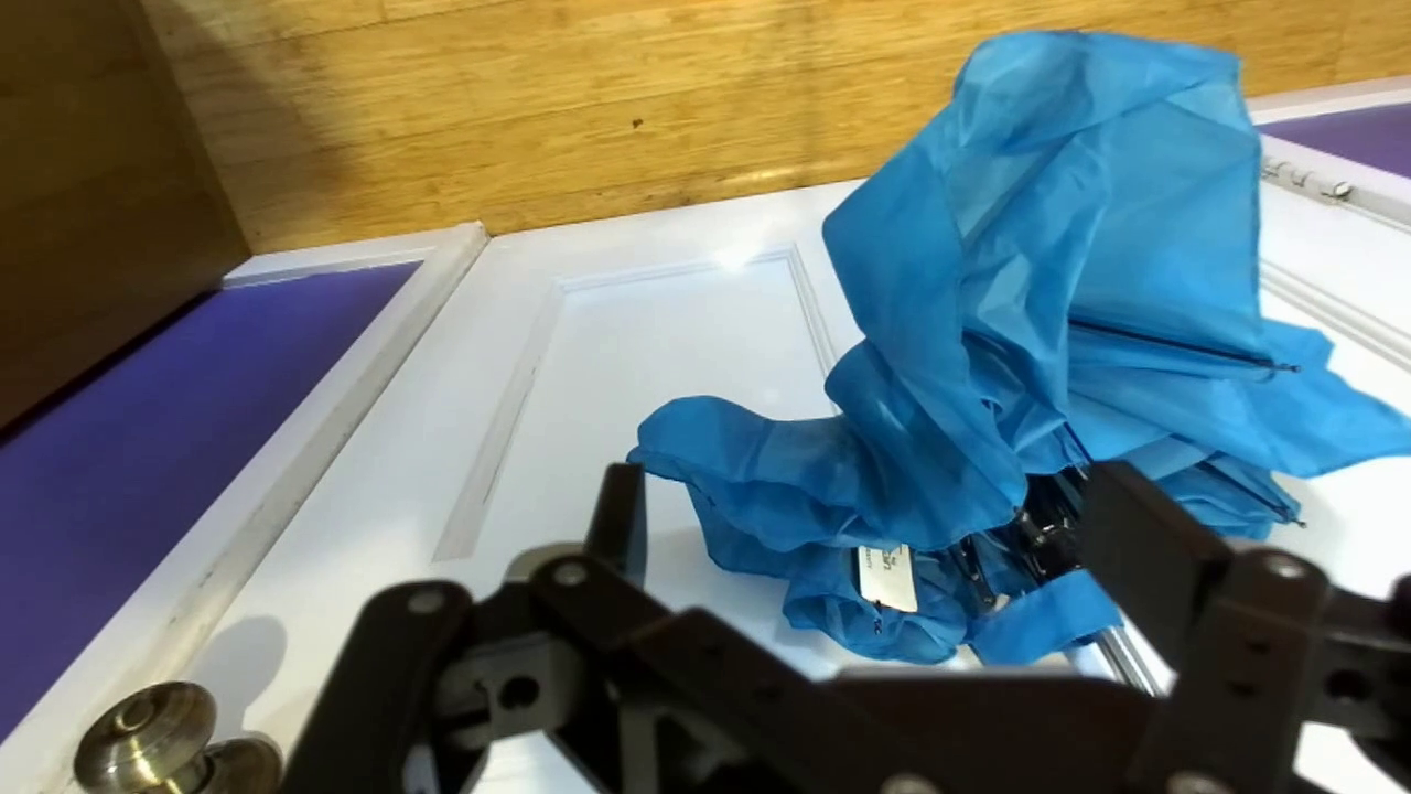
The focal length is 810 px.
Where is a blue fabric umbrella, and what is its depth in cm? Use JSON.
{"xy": [1045, 238], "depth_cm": 32.2}
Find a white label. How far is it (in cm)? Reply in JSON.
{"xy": [884, 566], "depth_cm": 38.6}
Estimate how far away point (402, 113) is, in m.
1.135
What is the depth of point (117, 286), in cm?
95.0
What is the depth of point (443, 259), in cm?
106.4
